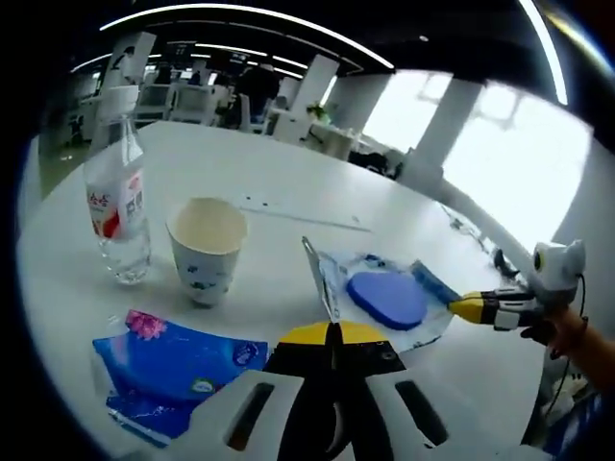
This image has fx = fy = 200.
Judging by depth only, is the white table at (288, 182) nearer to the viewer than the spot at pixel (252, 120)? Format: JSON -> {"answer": true}
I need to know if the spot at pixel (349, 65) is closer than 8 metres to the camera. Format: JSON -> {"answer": true}
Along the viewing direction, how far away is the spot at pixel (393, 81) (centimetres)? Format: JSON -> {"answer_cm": 325.6}
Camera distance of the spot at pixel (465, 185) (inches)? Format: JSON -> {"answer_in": 80.6}
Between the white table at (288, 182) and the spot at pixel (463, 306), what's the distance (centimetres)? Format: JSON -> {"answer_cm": 42.5}
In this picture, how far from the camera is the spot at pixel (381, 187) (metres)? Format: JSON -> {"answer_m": 0.799}
